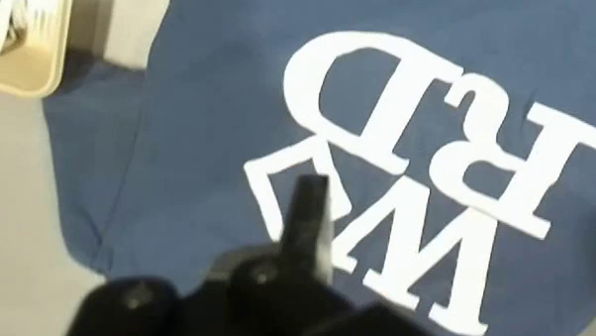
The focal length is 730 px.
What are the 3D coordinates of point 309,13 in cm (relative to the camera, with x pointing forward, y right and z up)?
(56.5, 0.9, 12.1)

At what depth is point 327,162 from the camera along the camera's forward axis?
61.3 cm

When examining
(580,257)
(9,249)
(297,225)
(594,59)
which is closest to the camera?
(297,225)

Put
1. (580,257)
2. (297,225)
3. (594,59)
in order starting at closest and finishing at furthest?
(297,225) → (594,59) → (580,257)

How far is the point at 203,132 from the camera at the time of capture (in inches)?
24.70

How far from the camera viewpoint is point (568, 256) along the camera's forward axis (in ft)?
1.96

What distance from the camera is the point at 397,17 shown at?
21.60 inches

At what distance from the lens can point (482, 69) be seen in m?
0.55

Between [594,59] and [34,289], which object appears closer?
[594,59]

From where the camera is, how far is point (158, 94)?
61.9 cm

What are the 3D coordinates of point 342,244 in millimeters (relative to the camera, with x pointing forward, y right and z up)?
(640, 39, -66)

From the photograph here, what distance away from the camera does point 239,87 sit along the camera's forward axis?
23.78 inches

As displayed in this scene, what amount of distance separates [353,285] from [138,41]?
0.28 metres

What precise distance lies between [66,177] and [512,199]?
0.39 m

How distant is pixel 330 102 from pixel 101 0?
8.11 inches

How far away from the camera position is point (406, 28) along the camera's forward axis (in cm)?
55.1

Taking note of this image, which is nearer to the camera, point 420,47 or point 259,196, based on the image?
point 420,47

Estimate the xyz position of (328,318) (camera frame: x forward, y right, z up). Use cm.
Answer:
(10.1, 0.4, -2.0)

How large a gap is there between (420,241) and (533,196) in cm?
10.4

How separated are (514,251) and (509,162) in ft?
0.27

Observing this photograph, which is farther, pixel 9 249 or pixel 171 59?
pixel 9 249

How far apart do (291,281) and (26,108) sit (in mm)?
600

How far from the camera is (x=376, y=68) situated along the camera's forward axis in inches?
22.43
